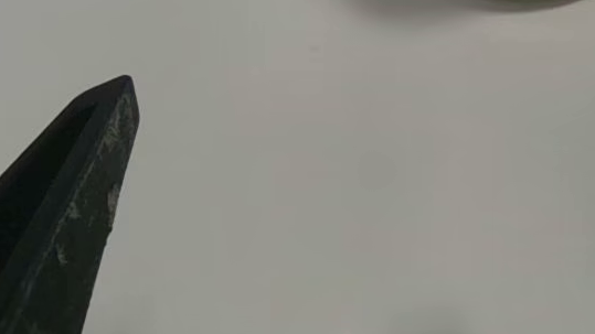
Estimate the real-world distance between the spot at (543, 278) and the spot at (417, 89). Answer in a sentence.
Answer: distance from the spot at (543, 278) to the spot at (417, 89) is roughly 105 millimeters
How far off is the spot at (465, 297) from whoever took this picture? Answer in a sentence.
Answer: The distance from the camera to the spot at (465, 297) is 237 millimeters.
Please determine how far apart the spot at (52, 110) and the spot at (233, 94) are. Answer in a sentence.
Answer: The distance of the spot at (52, 110) from the spot at (233, 94) is about 100 millimeters.
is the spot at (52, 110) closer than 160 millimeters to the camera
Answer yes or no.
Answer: No.
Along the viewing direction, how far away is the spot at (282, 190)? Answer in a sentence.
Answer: The spot at (282, 190) has a depth from the camera of 291 millimeters.
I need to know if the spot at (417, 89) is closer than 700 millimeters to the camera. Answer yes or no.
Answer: Yes.
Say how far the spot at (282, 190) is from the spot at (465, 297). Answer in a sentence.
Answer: Between the spot at (282, 190) and the spot at (465, 297), the distance is 88 millimeters.
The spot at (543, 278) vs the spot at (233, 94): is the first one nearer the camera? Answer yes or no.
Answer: Yes.
